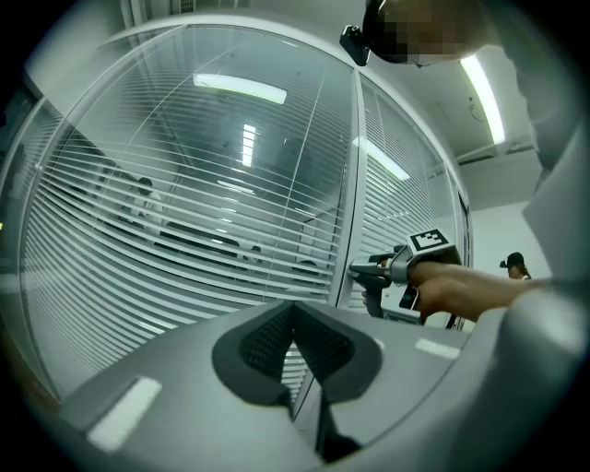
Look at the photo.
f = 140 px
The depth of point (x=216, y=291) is 241 mm.
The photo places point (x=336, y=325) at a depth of 64 mm.
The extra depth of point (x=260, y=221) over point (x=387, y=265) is 83 mm.
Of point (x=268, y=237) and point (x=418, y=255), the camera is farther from point (x=268, y=237).
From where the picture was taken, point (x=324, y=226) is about 346 mm away.
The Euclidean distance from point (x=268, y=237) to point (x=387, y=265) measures 232 mm.
